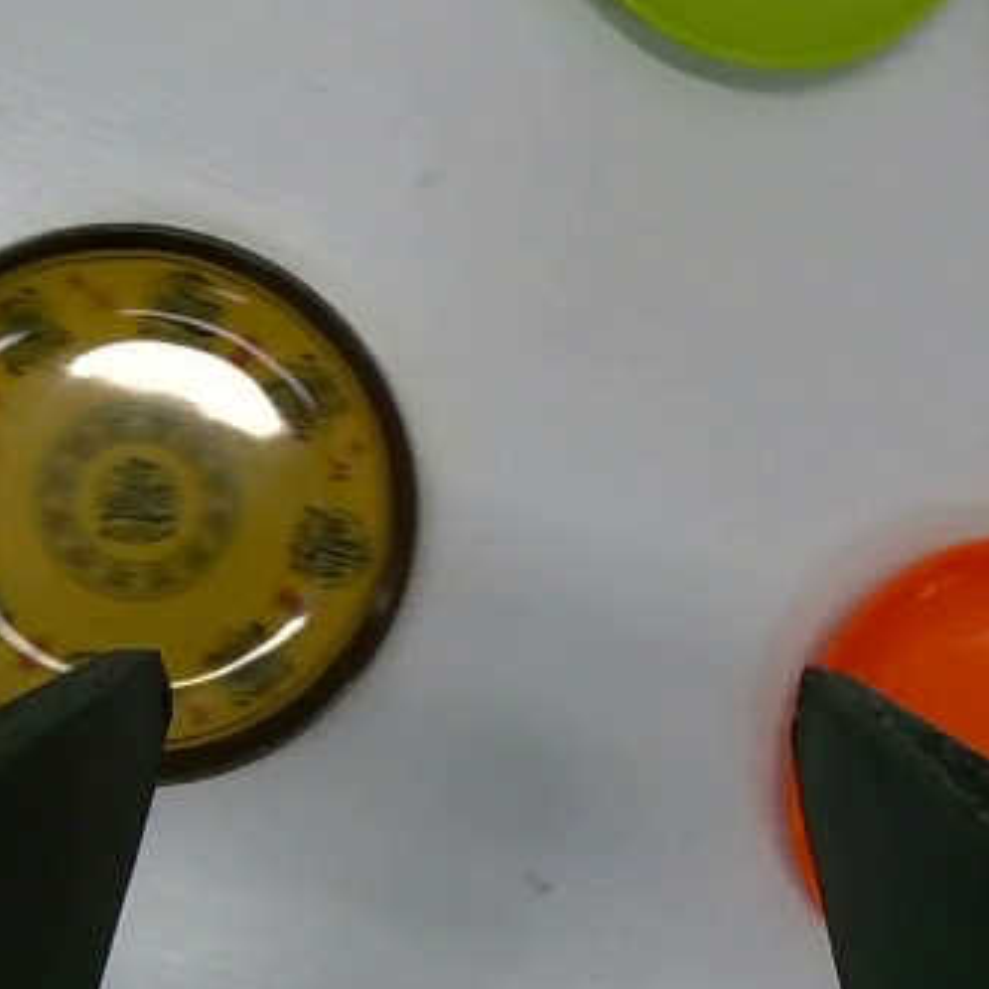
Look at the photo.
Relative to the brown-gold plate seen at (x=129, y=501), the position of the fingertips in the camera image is lower.
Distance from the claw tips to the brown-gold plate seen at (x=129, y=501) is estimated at 204 mm.
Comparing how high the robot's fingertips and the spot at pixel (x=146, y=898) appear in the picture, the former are higher.
